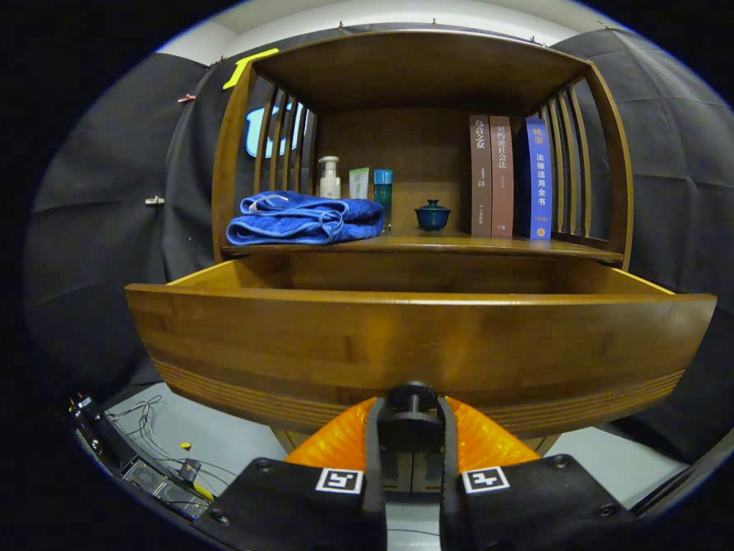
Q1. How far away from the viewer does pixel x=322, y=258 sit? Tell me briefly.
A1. Pixel x=322, y=258 appears at a camera distance of 16.7 in.

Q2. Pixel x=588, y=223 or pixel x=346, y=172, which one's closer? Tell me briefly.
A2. Comparing pixel x=346, y=172 and pixel x=588, y=223, the smaller distance from the camera belongs to pixel x=588, y=223.

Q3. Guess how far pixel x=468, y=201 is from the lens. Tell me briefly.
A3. The z-distance from the camera to pixel x=468, y=201 is 22.3 in.

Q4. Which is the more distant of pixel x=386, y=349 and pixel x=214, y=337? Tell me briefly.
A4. Checking pixel x=386, y=349 against pixel x=214, y=337, the farther from the camera turns out to be pixel x=214, y=337.

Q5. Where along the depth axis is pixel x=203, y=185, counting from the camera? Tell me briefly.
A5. The camera is separated from pixel x=203, y=185 by 39.4 in.

